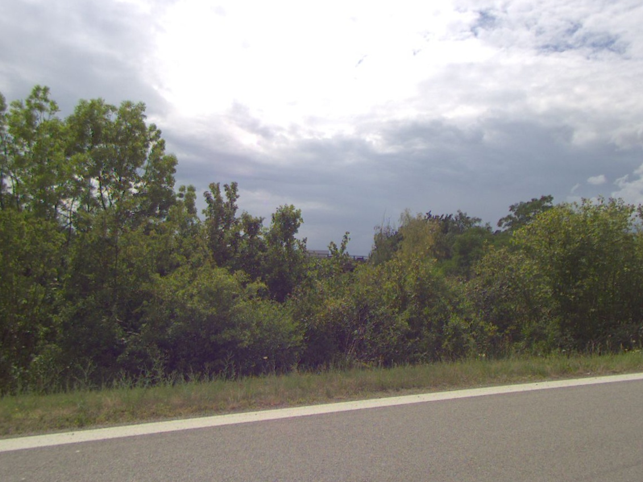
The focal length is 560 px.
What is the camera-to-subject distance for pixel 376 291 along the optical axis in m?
16.2

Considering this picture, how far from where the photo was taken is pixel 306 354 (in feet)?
42.4

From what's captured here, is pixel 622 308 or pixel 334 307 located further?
pixel 622 308

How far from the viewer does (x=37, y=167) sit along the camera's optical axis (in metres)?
15.6

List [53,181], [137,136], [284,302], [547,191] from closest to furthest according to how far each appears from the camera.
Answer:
[284,302] < [53,181] < [137,136] < [547,191]

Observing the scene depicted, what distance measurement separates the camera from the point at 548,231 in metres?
18.7

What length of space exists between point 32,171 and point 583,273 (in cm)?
1700

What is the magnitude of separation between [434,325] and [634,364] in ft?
22.7

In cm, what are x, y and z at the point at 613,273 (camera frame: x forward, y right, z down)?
(1931, 957, 105)

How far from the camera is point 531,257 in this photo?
1787 centimetres

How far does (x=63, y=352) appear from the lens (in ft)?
32.4

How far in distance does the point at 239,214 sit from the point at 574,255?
409 inches

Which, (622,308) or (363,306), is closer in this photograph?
(363,306)

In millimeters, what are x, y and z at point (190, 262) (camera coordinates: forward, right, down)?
(14709, -3528, 566)

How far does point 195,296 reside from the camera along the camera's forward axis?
39.1ft

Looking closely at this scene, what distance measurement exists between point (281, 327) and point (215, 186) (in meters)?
8.14

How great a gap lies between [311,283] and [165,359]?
4.78 meters

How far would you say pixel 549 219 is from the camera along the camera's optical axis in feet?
58.3

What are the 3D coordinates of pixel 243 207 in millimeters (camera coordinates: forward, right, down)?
(17241, -2458, -1002)

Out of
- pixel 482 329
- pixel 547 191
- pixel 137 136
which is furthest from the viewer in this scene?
pixel 547 191

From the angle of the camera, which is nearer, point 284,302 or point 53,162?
point 284,302

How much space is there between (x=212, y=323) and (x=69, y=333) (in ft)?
9.28

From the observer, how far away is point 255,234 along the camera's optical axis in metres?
17.2
